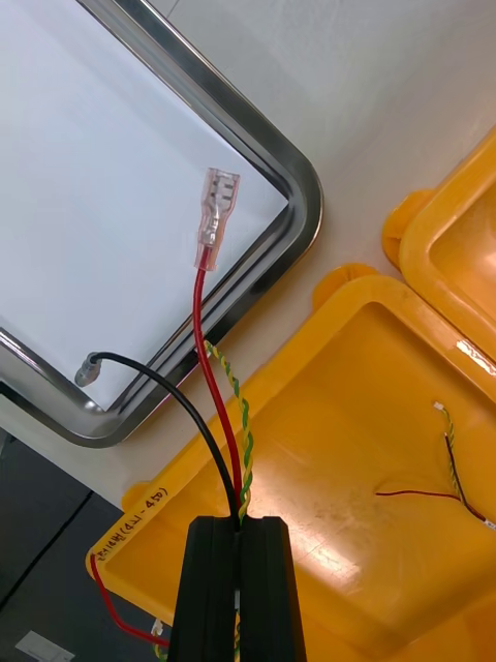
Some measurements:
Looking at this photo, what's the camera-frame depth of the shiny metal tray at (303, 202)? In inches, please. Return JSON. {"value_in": 9.3}
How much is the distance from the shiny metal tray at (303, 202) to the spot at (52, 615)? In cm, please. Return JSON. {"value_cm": 171.3}
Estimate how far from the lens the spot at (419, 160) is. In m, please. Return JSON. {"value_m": 0.247}
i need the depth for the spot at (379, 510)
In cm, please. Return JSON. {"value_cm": 34.1}
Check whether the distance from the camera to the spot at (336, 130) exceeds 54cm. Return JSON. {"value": false}
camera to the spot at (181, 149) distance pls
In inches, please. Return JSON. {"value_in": 9.9}
